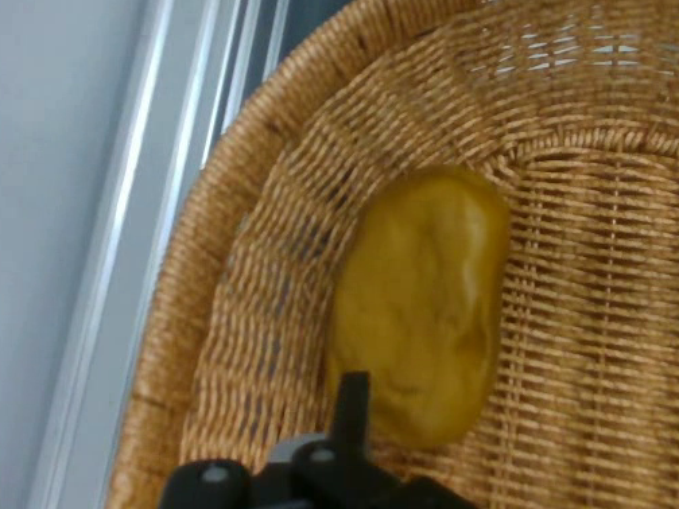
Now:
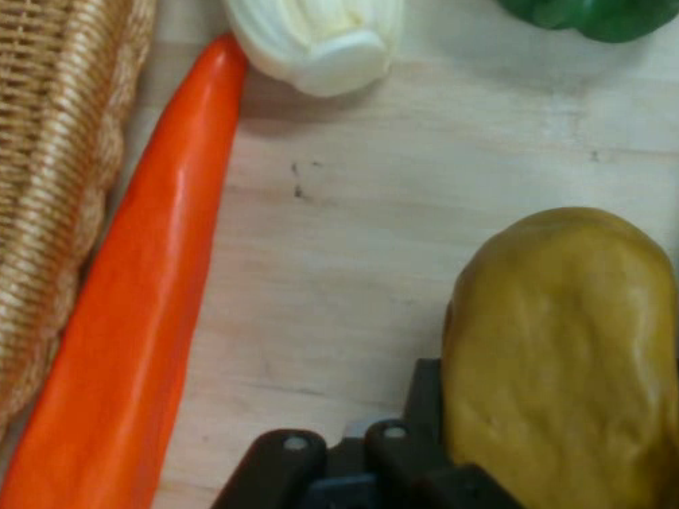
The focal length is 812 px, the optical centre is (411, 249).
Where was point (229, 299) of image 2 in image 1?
out of view
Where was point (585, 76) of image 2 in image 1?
out of view
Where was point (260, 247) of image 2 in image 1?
out of view
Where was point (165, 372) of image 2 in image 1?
out of view
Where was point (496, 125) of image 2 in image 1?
out of view
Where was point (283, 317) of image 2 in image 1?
out of view
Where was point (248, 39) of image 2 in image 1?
out of view
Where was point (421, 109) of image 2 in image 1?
out of view
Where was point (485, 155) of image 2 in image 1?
out of view
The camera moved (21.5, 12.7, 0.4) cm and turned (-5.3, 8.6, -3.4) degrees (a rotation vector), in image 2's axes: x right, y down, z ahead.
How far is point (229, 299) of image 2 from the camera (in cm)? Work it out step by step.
Same point in image 1: out of view, so can't triangulate
Depth ≈ 25.8 cm
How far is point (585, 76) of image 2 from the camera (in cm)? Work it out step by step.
Same point in image 1: out of view, so can't triangulate
Depth ≈ 25.6 cm
